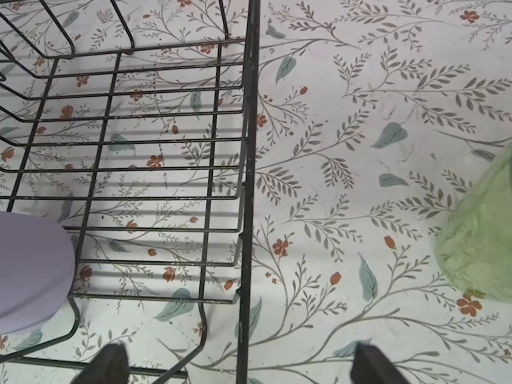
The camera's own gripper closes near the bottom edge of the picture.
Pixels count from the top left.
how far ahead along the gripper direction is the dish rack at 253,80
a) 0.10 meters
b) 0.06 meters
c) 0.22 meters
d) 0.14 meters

d) 0.14 meters

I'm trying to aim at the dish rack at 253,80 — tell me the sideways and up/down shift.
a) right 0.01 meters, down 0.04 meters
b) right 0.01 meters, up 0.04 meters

b) right 0.01 meters, up 0.04 meters

